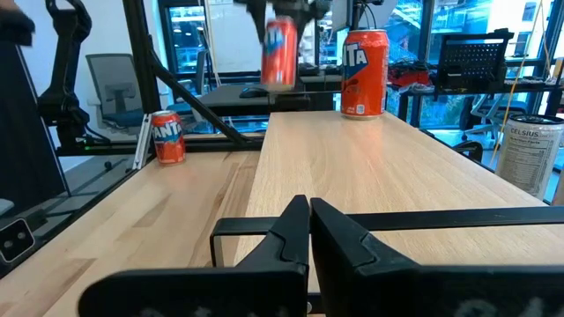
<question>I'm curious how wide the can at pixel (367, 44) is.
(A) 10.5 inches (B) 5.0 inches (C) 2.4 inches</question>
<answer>C</answer>
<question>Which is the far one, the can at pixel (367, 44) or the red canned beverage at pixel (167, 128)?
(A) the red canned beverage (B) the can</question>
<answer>A</answer>
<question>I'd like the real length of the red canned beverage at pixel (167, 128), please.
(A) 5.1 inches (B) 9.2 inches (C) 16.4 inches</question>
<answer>A</answer>
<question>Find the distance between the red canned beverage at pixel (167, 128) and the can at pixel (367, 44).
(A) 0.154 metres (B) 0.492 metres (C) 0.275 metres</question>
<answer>B</answer>
